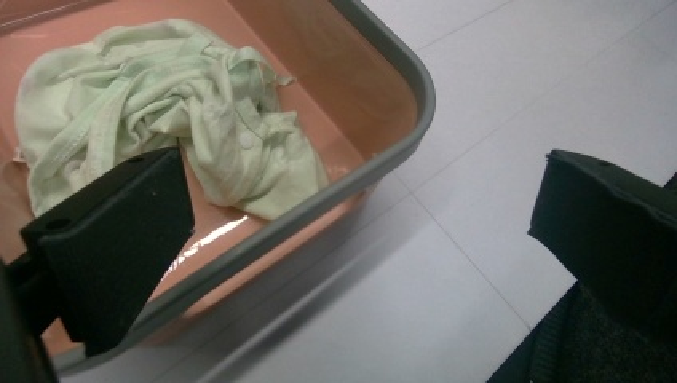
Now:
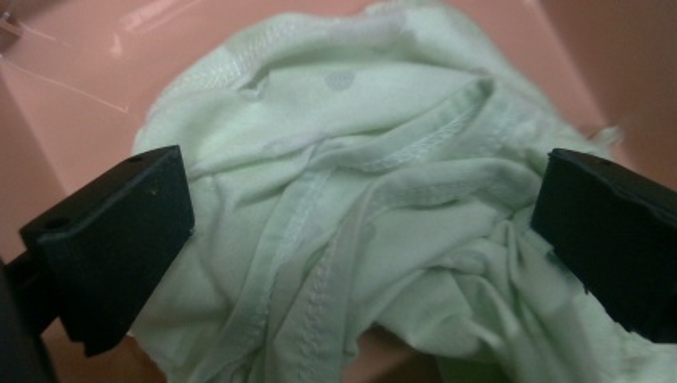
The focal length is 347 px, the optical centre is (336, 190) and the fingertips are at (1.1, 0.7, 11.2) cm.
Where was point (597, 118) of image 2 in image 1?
[287, 72]
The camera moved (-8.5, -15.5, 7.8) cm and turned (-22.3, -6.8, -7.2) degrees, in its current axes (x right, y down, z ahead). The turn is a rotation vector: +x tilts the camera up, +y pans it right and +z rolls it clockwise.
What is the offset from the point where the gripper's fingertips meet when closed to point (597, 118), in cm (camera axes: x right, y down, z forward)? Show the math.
Match in image 1: (287, 72)
Lens distortion: small
With the camera's turn undone = (287, 72) rotated by (22.3, 6.8, 7.2) degrees = (351, -115)
Shift in x = 351 - 597 = -246 px
Pixels from centre = 351 - 336 = 15 px
Depth = (focal length · move right - pixels from centre · move ahead) / shift = (347 · (-8.5) - 15 · 7.8) / (-246) = (-2949.5 - 117) / (-246) = -3066.5 / (-246) = 12.5 cm
Right of the camera = (x - centre x) · depth / focal length = (597 - 336) · 12.5 / 347 = 9.4 cm
Down from the camera = (y - centre y) · depth / focal length = (118 - 190) · 12.5 / 347 = -2.6 cm
Offset = (right, down, depth) - fingertips = (9.4, -2.6, 12.5) - (1.1, 0.7, 11.2) = (8.3, -3.3, 1.3) cm
Between the fingers? no
